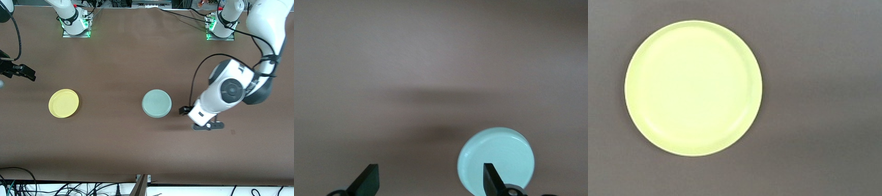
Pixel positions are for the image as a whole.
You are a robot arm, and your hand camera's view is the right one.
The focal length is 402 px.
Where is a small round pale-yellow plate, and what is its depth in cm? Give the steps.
Position in the image: (694, 86)
Opposite edges: (624, 88), (762, 88)
Apparent span = 762 − 624 = 138 px
Real span ≈ 18.6 cm
Depth = focal length × real span ÷ apparent span = 402 × 18.6 ÷ 138 = 54.2 cm
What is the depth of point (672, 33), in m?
0.534
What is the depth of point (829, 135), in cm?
56.7
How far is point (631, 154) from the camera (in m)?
0.565
